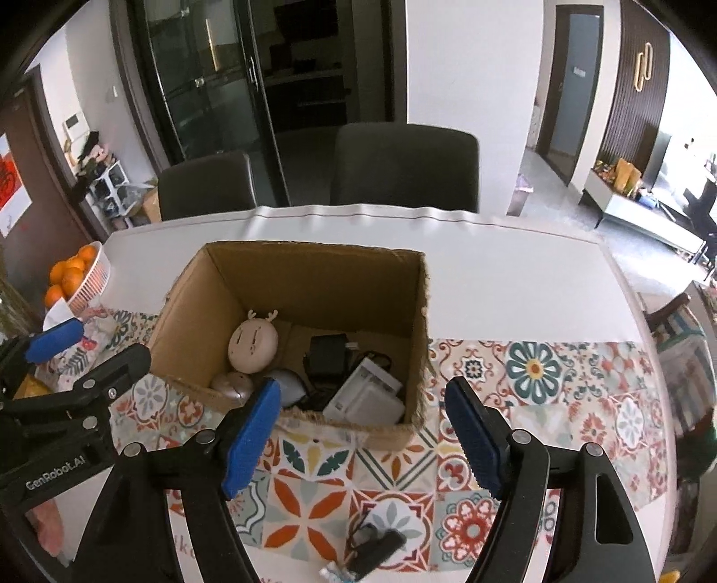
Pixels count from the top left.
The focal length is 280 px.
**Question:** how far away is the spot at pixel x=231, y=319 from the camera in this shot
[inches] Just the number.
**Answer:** 13.1

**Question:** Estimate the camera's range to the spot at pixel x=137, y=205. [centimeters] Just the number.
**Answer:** 127.7

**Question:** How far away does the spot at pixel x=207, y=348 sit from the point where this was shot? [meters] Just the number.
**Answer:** 0.287

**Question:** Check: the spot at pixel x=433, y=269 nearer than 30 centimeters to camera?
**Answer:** No

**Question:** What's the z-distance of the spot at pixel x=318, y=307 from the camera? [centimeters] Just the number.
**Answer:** 32.8

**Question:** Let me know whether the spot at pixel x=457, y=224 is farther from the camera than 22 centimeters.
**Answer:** Yes

